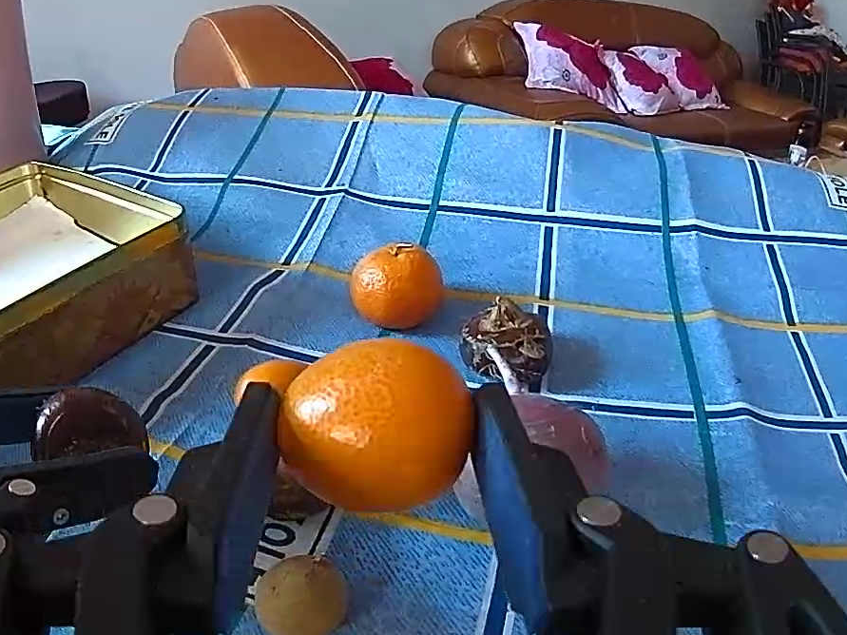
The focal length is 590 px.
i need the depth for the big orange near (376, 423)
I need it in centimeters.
10.1 cm
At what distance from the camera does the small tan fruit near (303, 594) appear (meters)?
0.141 m
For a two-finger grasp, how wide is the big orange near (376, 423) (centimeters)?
3.7 cm
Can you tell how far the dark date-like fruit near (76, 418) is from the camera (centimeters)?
15.8 cm
